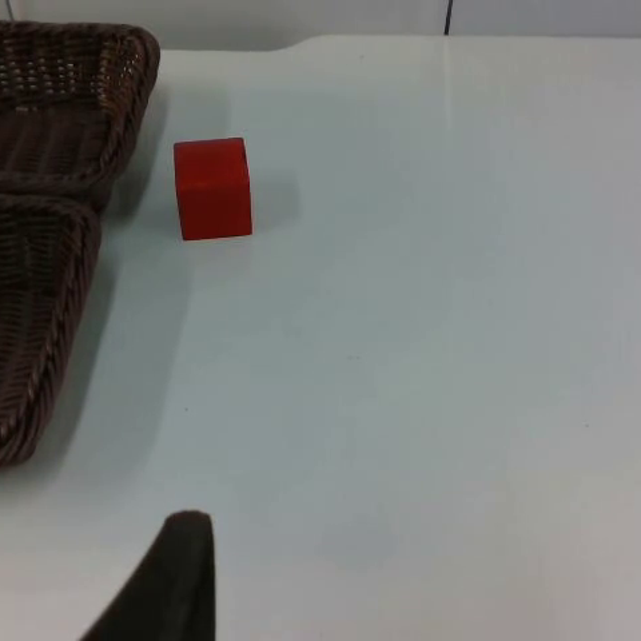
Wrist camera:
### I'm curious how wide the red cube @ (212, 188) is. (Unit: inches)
The width of the red cube @ (212, 188) is 2 in.

